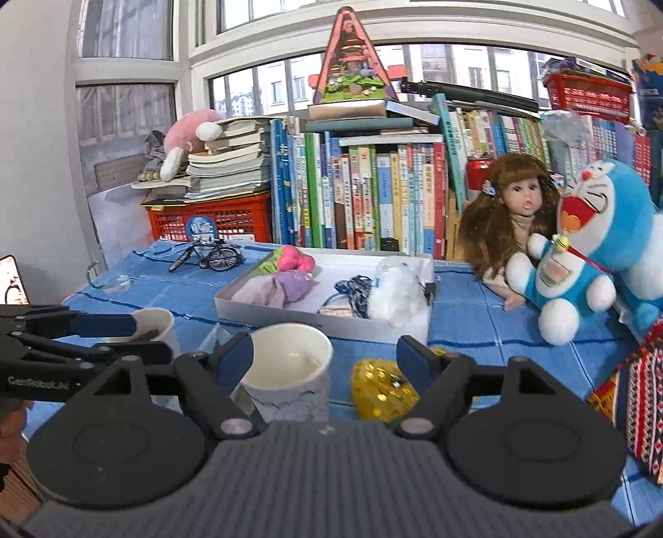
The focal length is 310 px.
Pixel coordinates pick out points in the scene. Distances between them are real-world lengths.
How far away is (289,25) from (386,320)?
2.508 feet

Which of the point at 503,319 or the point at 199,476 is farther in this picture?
the point at 503,319

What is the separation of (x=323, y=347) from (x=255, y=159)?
465mm

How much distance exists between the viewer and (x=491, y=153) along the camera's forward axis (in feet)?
1.698

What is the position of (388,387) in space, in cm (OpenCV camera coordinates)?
(5.1, 10.5, 24.4)

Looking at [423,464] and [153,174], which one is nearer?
[423,464]

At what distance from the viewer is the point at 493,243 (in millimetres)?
439

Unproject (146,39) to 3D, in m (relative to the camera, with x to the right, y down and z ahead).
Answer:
(-0.544, -0.672, 0.614)

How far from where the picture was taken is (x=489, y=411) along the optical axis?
56 mm

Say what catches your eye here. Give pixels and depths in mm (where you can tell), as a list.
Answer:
- yellow sequin pouch [383, 385]: 247 mm
- white tray [307, 321]
- cup [290, 360]: 247 mm

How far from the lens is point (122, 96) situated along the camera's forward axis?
60.1 cm

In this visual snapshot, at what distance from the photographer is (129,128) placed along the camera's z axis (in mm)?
651

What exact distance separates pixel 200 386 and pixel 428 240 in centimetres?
58.5

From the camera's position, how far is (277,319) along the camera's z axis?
1.270 ft

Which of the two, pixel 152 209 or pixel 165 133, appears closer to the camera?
pixel 152 209

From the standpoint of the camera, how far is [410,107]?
1.668 ft

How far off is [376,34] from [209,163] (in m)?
0.508

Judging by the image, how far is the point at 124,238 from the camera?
670mm
